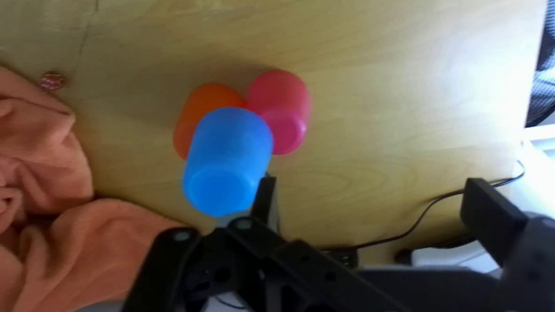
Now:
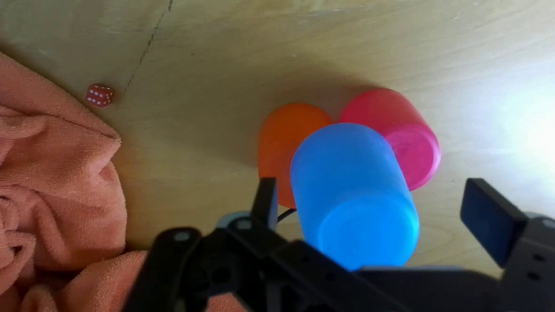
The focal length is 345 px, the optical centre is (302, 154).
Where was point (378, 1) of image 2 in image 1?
[265, 1]
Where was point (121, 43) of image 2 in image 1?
[62, 39]
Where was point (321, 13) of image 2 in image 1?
[220, 11]
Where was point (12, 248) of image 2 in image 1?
[4, 199]
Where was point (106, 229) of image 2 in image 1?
[75, 183]
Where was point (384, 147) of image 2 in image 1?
[247, 128]
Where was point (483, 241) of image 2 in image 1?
on the gripper
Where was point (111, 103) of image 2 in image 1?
[63, 87]
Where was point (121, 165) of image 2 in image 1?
[80, 134]
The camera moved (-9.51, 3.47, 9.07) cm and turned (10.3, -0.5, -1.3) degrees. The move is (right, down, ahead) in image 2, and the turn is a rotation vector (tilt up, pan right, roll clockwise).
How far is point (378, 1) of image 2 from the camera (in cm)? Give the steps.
Same point in image 1: (265, 1)
Lens distortion: small
Corrected for the turn = (265, 1) rotated by (-10.3, 0.5, 1.3) degrees = (273, 70)
Shift in x = 273 - 378 = -105 px
Pixels from centre = 273 - 302 = -29 px
Depth = (focal length · move right - pixels from centre · move ahead) / shift = (345 · (-9.51) - (-29) · 9.07) / (-105) = (-3280.95 - (-263.03)) / (-105) = -3017.92 / (-105) = 28.7 cm
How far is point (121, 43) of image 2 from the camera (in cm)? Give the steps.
Same point in image 1: (62, 39)
Lens distortion: small
Corrected for the turn = (62, 39) rotated by (-10.3, 0.5, 1.3) degrees = (78, 100)
Shift in y = 100 - 43 = 57 px
Pixels from centre = 100 - 154 = -54 px
Depth = (focal length · move down - pixels from centre · move ahead) / shift = (345 · 3.47 - (-54) · 9.07) / 57 = (1197.15 - (-489.78)) / 57 = 1686.93 / 57 = 29.6 cm
